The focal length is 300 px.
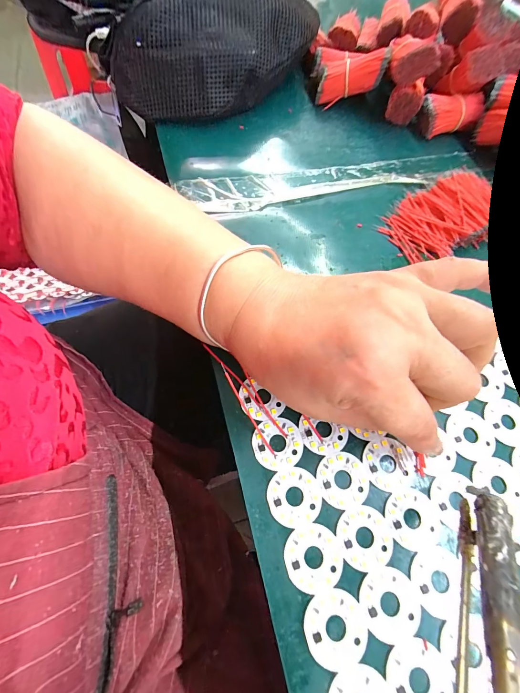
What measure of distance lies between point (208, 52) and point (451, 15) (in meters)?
0.278

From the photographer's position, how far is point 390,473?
0.612 feet

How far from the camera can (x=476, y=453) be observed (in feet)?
0.643

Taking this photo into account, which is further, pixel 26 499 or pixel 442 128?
pixel 442 128

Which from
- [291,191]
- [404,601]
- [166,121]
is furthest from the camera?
[166,121]

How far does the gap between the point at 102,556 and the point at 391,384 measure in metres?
0.201

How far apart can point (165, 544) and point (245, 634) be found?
11.1 centimetres

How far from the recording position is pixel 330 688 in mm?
143

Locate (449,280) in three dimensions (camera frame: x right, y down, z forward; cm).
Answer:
(10.0, -3.4, 16.0)

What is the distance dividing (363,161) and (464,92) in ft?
0.455

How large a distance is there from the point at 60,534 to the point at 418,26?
0.555 meters

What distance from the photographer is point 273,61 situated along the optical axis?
32.2 centimetres

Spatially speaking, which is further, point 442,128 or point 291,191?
point 442,128

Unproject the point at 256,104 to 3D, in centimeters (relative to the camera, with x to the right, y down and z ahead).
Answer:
(-0.4, -26.8, 33.7)

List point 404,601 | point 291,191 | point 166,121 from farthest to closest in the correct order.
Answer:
1. point 166,121
2. point 291,191
3. point 404,601

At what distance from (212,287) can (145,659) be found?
0.850 ft

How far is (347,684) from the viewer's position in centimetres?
14.3

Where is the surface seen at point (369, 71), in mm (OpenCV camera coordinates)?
(118, -296, 329)

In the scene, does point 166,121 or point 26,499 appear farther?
point 166,121

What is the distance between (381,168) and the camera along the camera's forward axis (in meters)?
0.318

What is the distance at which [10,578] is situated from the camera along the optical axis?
11.9 centimetres

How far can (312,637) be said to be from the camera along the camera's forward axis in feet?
0.491

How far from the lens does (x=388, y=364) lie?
127 millimetres
